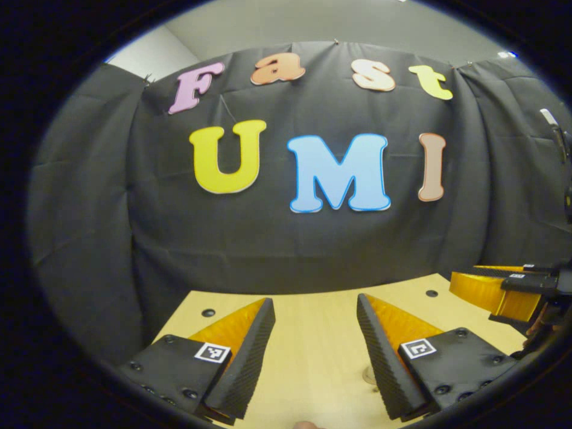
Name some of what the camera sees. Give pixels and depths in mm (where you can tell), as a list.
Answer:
- coaster [370, 376]
- black cloth wall [313, 239]: 759 mm

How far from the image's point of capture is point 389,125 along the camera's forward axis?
0.678m

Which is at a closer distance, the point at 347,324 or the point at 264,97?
the point at 347,324

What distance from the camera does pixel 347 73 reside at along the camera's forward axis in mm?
675

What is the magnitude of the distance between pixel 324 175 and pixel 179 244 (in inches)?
29.77

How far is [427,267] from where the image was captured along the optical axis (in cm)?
72.3

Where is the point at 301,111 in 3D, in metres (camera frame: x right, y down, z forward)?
(0.054, -0.509, 0.724)

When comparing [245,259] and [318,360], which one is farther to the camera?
[245,259]

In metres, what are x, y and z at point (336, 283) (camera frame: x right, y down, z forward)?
(0.216, 0.347, 0.766)

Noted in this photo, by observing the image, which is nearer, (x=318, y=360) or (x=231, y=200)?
(x=318, y=360)

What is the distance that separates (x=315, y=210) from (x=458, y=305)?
2.483 feet

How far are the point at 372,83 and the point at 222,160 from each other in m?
0.836

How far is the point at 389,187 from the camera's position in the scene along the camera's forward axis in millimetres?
705

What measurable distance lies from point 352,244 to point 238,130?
0.755m

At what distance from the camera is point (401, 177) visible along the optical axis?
2.278 ft

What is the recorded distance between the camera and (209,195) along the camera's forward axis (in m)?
0.795

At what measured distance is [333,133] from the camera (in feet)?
2.351

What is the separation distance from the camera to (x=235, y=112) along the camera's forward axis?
762 millimetres
